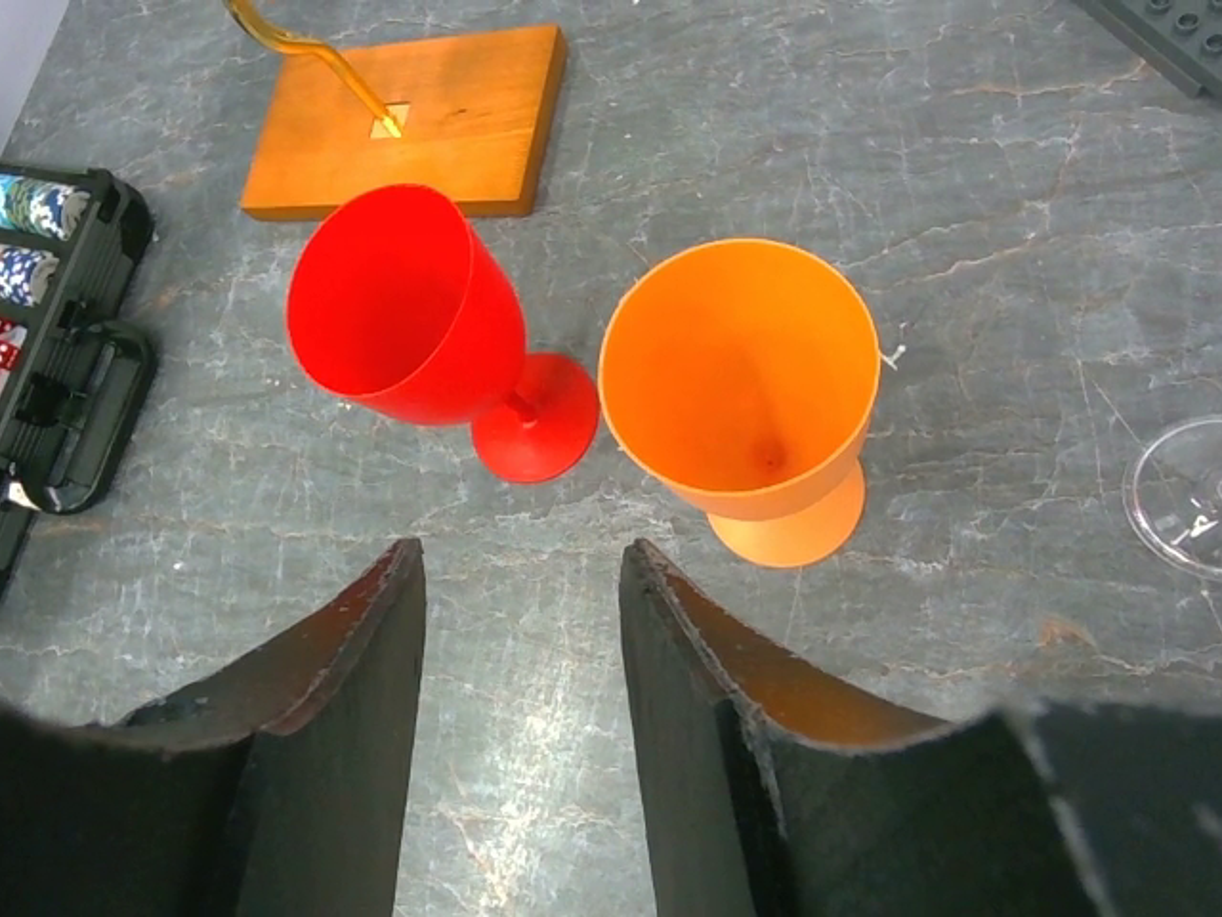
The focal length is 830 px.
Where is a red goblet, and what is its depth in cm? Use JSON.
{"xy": [401, 300], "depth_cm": 35.6}
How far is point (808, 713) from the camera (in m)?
0.072
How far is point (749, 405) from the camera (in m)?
0.338
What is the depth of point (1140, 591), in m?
0.332
